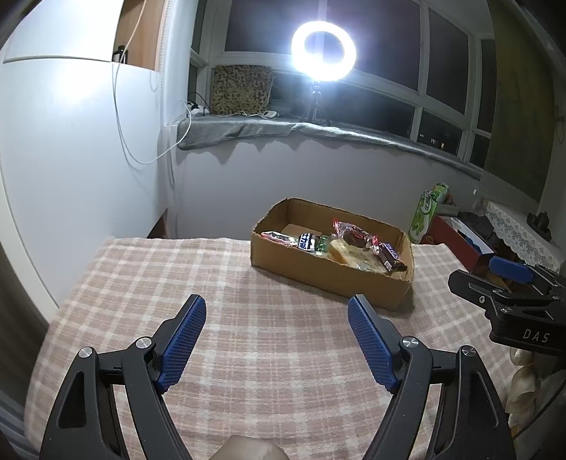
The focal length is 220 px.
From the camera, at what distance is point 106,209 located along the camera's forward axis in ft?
1.26

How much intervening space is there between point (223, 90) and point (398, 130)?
1316 millimetres

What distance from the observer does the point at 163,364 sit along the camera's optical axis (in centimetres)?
6.0

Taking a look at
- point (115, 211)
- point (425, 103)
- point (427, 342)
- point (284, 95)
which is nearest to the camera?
point (427, 342)

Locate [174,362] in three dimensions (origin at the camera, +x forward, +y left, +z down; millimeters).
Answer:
(67, 41, 50)

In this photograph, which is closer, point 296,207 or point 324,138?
point 296,207

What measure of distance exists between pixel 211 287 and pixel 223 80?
51.93 inches

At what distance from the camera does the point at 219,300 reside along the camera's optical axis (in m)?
0.29

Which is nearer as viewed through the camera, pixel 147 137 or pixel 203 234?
pixel 147 137

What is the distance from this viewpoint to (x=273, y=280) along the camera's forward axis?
34.4 centimetres

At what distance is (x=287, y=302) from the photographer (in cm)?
30.8

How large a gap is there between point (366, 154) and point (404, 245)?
52.7cm

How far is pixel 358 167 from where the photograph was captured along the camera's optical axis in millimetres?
810

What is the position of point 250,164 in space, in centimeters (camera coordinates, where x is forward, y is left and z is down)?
(76.4, 11.5, -23.1)

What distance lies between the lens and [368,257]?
0.35 meters

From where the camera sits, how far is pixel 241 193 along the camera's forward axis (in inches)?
31.97

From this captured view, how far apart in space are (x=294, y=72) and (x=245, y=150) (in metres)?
0.87

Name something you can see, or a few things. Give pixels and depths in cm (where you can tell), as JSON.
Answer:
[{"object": "ring light", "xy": [323, 51]}, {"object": "blue-and-white bar", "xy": [306, 242], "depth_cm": 39.3}]
